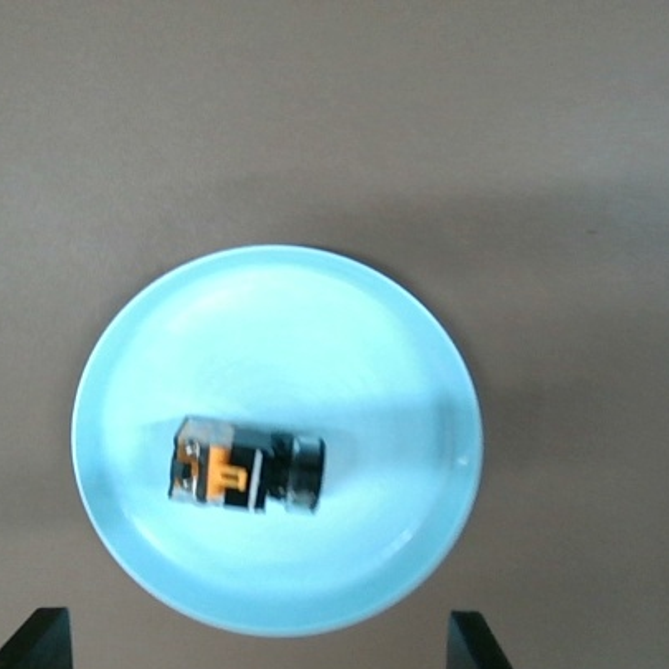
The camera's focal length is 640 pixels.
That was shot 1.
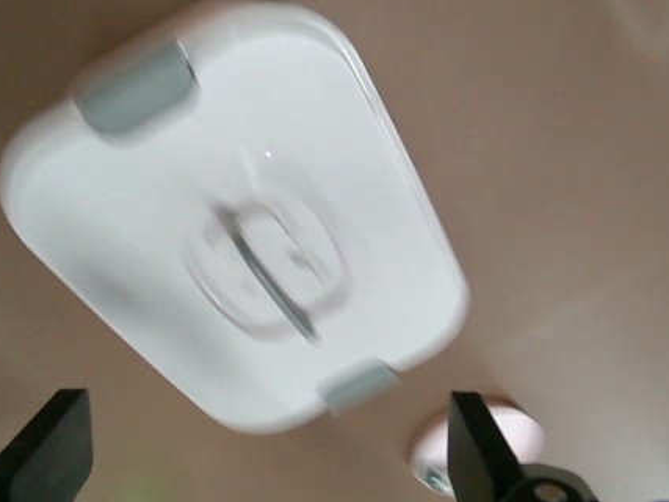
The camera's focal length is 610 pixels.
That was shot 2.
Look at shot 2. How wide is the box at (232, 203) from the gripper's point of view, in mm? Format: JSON {"estimate_mm": 237}
